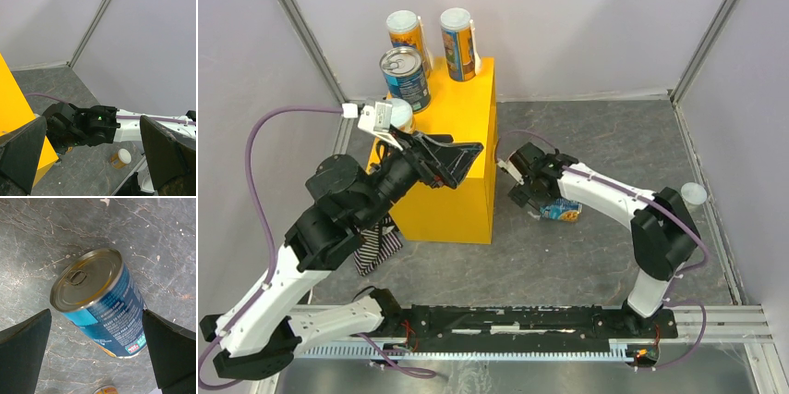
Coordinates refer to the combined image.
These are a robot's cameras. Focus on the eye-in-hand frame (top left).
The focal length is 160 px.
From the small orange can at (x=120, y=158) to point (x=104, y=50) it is 23.1 inches.
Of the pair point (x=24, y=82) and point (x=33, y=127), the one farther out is point (x=24, y=82).
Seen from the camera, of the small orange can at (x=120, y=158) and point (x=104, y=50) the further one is point (x=104, y=50).
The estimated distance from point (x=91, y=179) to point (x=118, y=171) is 5.7 inches.
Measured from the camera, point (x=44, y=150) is 9.1 inches away.
